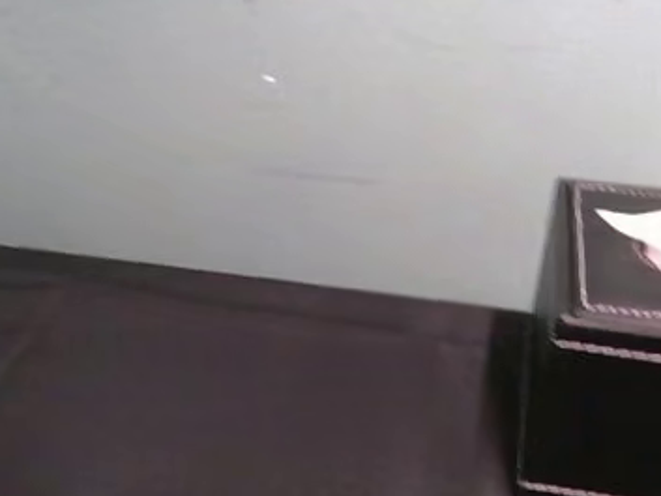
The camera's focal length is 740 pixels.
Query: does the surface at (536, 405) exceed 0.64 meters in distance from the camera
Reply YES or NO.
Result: NO
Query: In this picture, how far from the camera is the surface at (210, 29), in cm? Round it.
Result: 67 centimeters
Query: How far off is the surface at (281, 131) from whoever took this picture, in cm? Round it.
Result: 70 centimeters
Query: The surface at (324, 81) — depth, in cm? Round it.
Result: 67 centimeters
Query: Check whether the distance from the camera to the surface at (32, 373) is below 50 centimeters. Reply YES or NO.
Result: YES
